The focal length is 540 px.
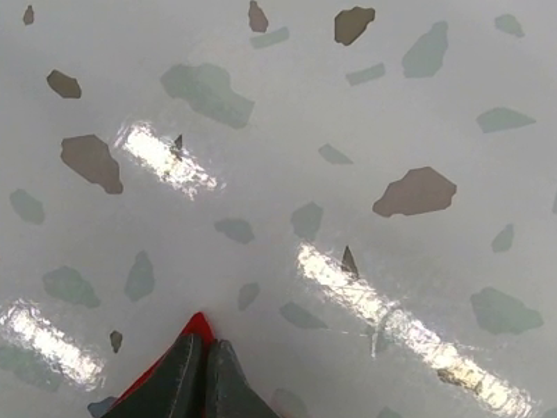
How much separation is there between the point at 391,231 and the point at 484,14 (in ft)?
0.207

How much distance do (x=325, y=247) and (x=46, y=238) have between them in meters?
0.078

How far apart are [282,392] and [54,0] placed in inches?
4.95

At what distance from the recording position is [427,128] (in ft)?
0.503

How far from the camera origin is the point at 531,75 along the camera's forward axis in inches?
6.10

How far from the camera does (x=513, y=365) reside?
0.153 m

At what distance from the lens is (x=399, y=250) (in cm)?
15.2

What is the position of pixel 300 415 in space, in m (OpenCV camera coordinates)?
(0.006, 0.059, 0.150)

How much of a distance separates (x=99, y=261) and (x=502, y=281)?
11.2cm

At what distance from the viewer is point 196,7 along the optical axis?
0.151 metres

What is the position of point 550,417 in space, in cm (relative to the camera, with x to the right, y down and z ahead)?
(7.7, 5.9, 15.4)

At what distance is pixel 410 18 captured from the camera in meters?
0.154

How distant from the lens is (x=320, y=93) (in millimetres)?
152

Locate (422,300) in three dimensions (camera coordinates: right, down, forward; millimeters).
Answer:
(40, 26, 152)

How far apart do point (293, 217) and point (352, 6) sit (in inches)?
2.32

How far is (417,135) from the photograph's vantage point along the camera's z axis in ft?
0.502

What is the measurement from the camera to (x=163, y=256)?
0.149 metres
